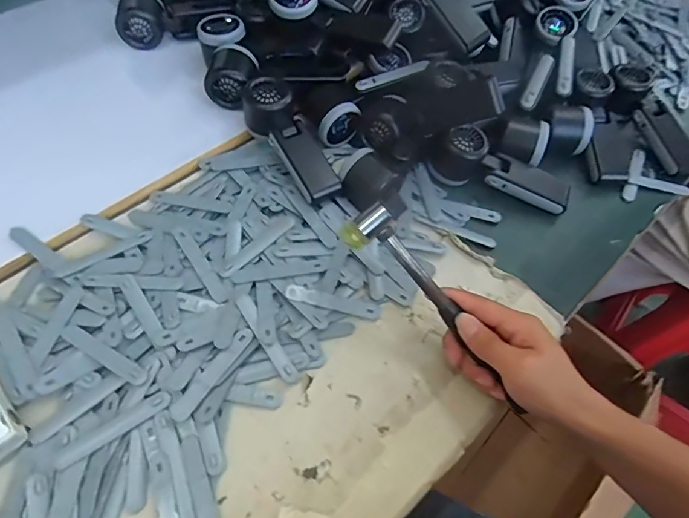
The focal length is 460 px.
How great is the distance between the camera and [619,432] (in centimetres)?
36.2

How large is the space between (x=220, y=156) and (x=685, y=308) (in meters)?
0.84

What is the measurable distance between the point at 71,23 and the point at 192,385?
0.53 metres

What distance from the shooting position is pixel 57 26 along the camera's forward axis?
60.9 cm

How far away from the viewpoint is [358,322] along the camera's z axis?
0.45 metres

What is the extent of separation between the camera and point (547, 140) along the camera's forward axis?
54.2 centimetres

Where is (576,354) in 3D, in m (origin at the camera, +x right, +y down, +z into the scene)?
(0.472, 0.195, 0.934)

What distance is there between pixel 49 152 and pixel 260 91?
0.884ft

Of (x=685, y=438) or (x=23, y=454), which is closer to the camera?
(x=23, y=454)

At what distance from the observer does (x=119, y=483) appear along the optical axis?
1.202 ft

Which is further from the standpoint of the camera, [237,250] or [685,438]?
[685,438]

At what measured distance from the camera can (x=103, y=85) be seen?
1.957 feet

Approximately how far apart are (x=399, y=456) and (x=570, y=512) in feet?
2.36

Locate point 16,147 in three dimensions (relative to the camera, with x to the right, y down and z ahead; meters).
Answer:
(-0.389, -0.132, 0.543)

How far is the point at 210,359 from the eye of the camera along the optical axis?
415 millimetres

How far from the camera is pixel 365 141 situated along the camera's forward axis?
21.79 inches

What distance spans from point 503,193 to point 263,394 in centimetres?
34.8

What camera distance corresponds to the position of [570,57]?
59.5 centimetres

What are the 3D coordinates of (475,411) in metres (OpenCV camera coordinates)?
(0.120, 0.139, 0.418)

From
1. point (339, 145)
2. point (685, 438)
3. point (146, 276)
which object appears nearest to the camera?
point (146, 276)

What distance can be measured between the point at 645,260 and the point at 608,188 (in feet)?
1.31

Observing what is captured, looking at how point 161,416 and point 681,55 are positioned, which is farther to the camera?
point 681,55

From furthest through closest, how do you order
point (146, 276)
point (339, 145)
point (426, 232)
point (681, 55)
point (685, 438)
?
point (685, 438) > point (681, 55) > point (339, 145) > point (426, 232) > point (146, 276)
